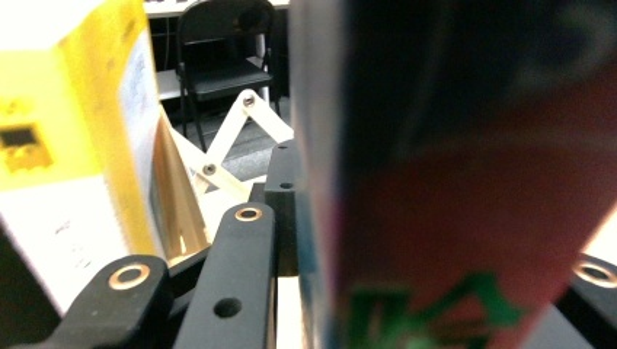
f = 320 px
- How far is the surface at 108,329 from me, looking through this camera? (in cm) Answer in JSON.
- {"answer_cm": 5.1}
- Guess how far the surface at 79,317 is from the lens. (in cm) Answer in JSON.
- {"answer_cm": 5.2}
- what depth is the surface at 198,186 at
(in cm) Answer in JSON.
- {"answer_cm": 23.8}
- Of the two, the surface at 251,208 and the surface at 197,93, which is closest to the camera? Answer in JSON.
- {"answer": "surface at 251,208"}
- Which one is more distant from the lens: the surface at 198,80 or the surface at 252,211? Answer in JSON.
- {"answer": "surface at 198,80"}
